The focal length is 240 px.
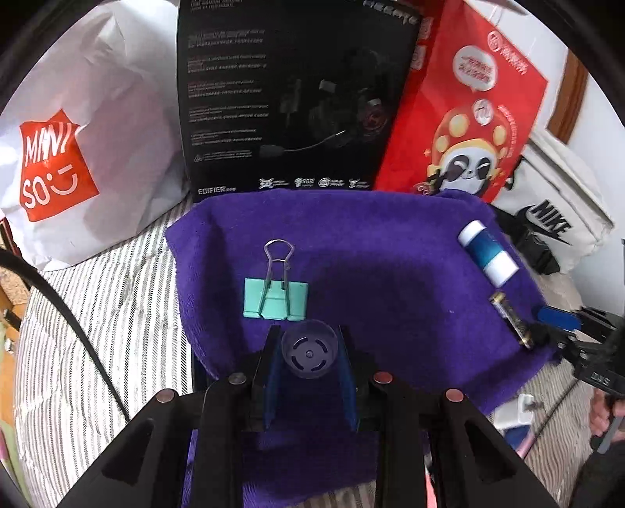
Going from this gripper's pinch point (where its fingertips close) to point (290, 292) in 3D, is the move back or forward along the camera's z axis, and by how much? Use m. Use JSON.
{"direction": "forward", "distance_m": 0.026}

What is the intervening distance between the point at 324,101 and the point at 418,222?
0.157 meters

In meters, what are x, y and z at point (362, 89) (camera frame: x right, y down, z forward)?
(0.049, -0.166, 0.168)

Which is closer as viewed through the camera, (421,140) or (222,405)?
(222,405)

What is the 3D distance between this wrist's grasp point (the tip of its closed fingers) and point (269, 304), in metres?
0.038

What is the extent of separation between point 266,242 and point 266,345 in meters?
0.112

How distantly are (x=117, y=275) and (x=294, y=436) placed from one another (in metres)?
0.197

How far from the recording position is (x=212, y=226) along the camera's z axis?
171 millimetres

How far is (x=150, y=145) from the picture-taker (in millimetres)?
149

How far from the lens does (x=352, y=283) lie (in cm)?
18.8

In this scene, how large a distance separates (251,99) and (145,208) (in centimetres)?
13.9

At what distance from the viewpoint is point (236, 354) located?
13.4 cm

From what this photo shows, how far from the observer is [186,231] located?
0.161 m

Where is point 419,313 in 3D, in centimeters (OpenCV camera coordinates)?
(9.1, 3.4, 17.8)

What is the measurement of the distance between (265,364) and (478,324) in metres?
0.198

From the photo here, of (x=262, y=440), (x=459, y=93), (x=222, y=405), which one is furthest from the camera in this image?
(x=459, y=93)

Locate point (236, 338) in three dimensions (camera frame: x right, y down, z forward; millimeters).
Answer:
(-45, 43, 143)

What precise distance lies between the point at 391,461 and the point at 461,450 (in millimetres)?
21

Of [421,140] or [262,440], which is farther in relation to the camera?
[421,140]

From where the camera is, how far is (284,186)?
242mm

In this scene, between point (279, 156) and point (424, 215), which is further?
point (424, 215)

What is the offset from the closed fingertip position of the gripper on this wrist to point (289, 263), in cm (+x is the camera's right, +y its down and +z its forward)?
(-1.5, -4.1, 6.0)

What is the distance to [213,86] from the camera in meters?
0.140

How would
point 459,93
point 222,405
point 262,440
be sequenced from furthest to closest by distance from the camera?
point 459,93 → point 262,440 → point 222,405

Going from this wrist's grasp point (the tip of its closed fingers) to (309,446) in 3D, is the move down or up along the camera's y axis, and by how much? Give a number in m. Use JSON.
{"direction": "down", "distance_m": 0.067}

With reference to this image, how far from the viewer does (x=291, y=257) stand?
0.641 feet

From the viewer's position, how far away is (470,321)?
17.8 cm
